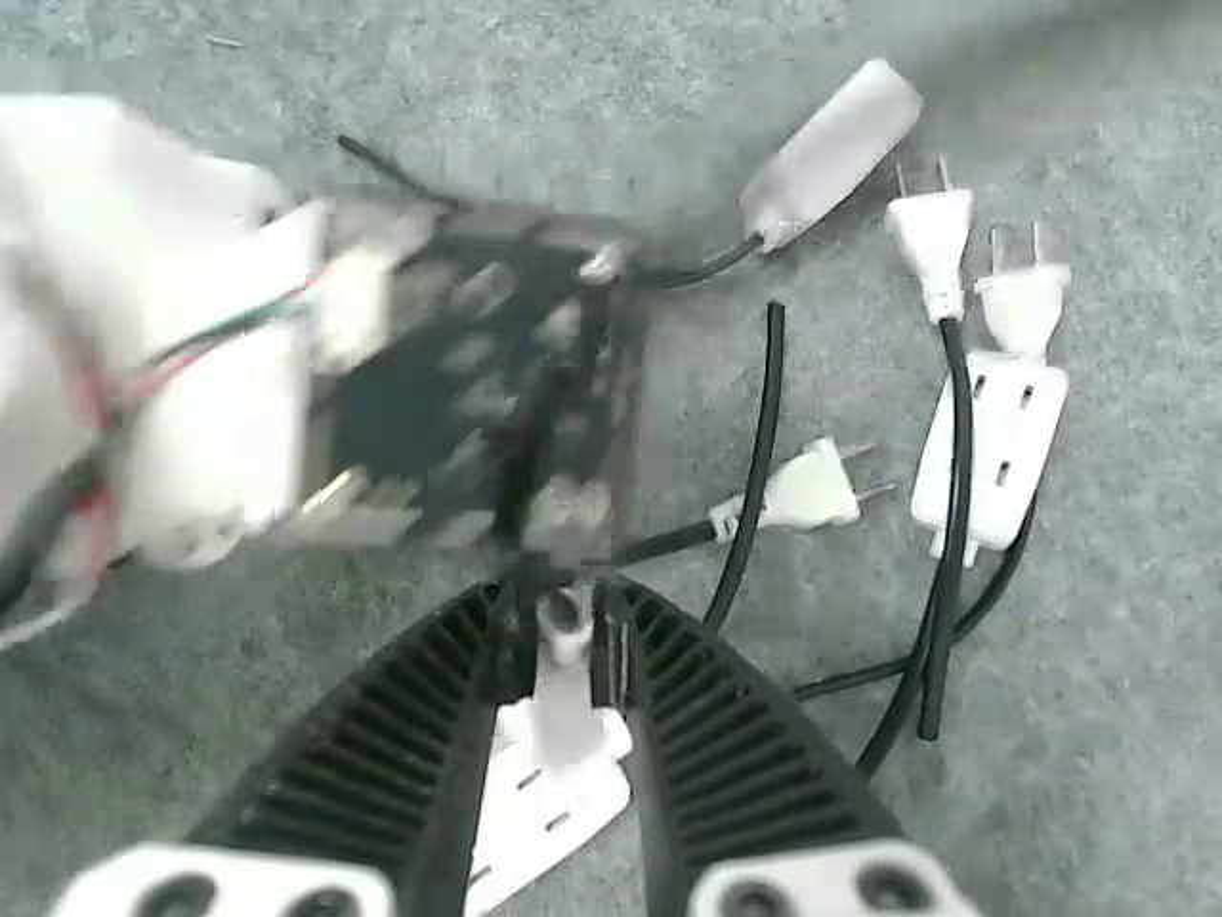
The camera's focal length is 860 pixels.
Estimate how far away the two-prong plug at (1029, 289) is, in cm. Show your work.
Physical size ≈ 2.4 cm
Edges: (982, 278), (1062, 298)
Size in pixels = √((1062 - 982)² + (298 - 278)²) = 82 px
Depth = focal length × physical size / size in pixels = 860 × 2.4 / 82 = 25.2 cm
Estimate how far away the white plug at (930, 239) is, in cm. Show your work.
Physical size ≈ 2.0 cm
Edges: (894, 236), (964, 243)
Size in pixels = √((964 - 894)² + (243 - 236)²) = 70 px
Depth = focal length × physical size / size in pixels = 860 × 2.0 / 70 = 24.6 cm
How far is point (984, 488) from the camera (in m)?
0.23
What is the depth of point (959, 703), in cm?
24.3
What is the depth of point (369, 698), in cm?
10.0
